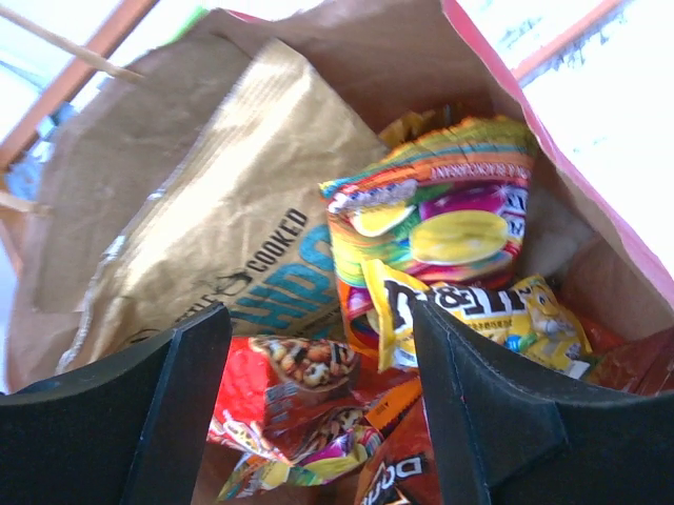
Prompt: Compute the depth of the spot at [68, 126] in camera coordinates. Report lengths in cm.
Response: 16.6 centimeters.

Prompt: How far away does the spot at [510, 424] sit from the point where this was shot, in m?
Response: 0.069 meters.

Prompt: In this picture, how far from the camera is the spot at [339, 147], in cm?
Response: 18.9 centimeters.

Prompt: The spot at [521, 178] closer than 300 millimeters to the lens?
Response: Yes.

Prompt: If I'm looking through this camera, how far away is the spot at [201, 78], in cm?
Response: 16.5 centimeters.

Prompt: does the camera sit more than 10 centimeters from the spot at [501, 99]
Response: Yes.

